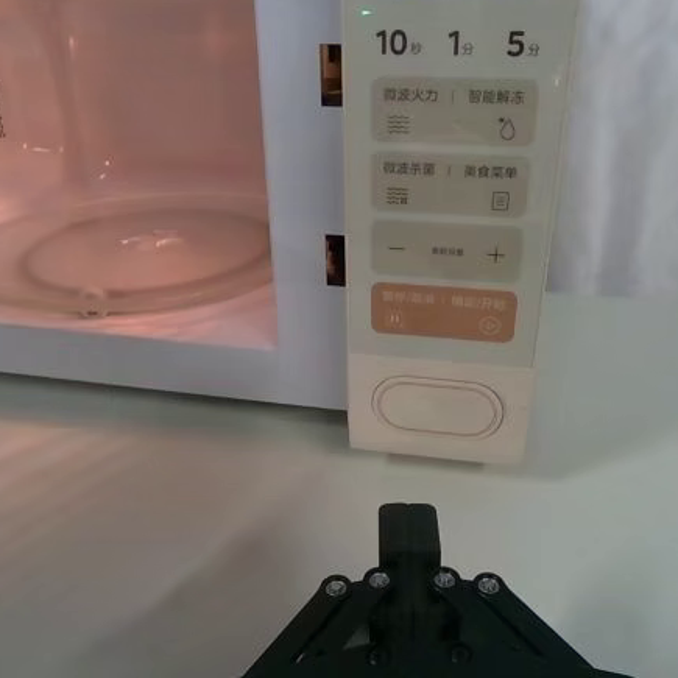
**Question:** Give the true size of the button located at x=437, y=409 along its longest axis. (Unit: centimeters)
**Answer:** 5.7 centimeters, roughly.

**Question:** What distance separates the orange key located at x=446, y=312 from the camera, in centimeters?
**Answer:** The depth is 24.9 centimeters.

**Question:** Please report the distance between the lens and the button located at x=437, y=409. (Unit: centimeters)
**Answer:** I'd estimate 27.0 centimeters.

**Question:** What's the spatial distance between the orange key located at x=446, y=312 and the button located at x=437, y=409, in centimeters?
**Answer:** Straight line: 4.8 centimeters.

